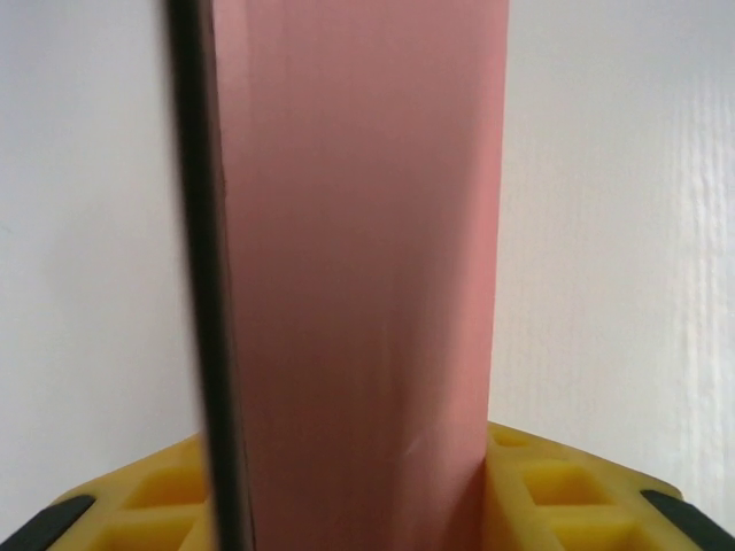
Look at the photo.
Query: Tell me how far into the scene pixel (99, 100) sits, measured from the camera. (in inches) A rough figure will do. Digits only.
Result: 12
Query: Which sits in front relative to the camera, pixel (637, 406) or pixel (548, 454)?
Result: pixel (548, 454)
Query: Give me the range from the camera to pixel (694, 290). (in inches) A rough figure will do. Digits only.
Result: 8
Query: camera to pixel (612, 86) distance pls
(in inches) A rough figure will do. Digits only.
Result: 8
Query: Based on this photo, what's the distance between pixel (531, 315) and pixel (99, 100) in inches? A rough figure will do. Digits only.
Result: 12
Query: distance from camera to pixel (531, 315) in inches? A rough figure will do. Digits only.
Result: 9
Query: Would you say pixel (392, 224) lies more than 5.3 inches from where the camera is? Answer yes or no.
Result: No
